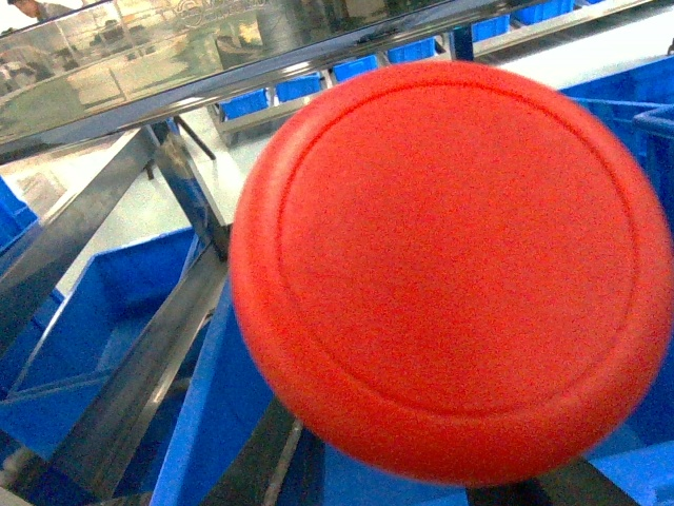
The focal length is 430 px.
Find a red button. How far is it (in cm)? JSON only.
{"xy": [453, 265], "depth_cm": 6.6}
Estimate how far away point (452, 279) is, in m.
0.066
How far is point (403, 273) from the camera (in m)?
0.066
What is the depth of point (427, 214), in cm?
6.8
